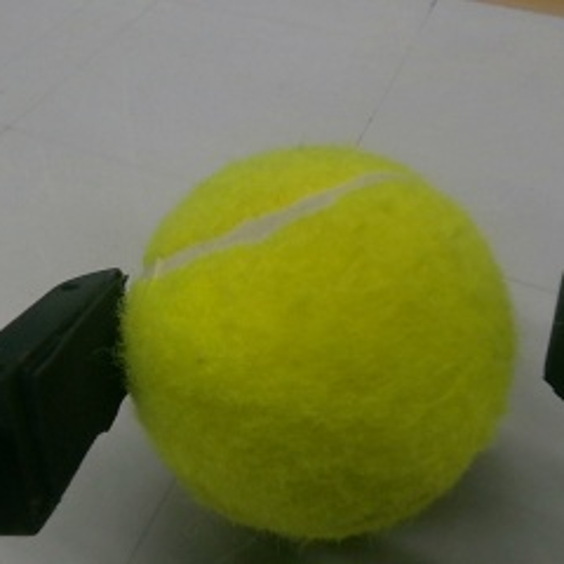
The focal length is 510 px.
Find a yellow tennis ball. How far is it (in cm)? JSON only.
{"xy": [318, 316], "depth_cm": 6.5}
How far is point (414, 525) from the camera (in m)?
0.107
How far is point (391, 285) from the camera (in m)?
0.067
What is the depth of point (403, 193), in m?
0.075
